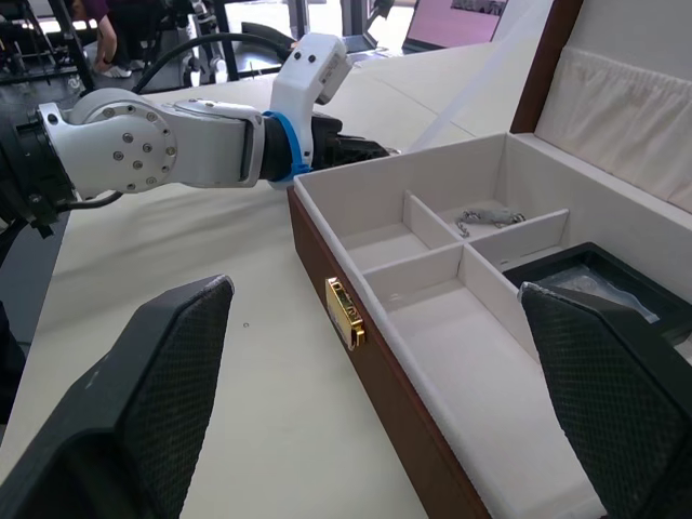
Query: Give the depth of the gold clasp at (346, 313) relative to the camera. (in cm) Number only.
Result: 18.5
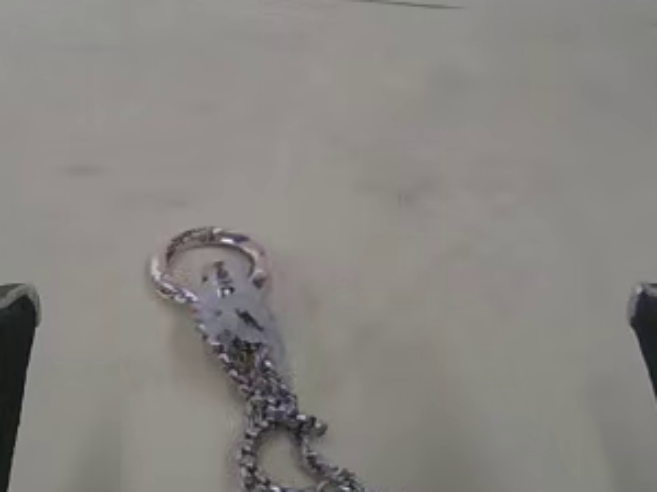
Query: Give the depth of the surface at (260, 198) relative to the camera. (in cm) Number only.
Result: 16.7
